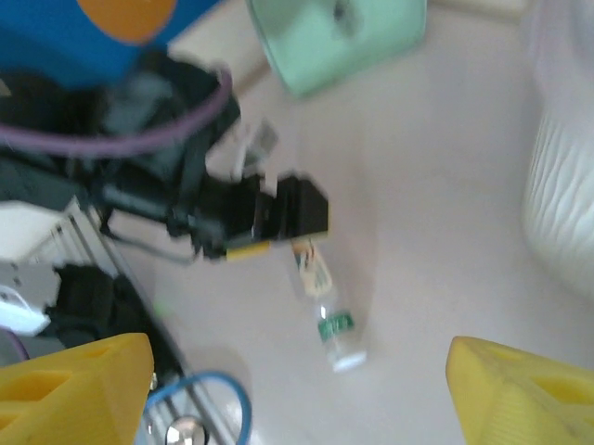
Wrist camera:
Along the approach axis only, how far from the fingertips to the green label?

23 cm.

Camera view: the green label left or right of the gripper?

Right.

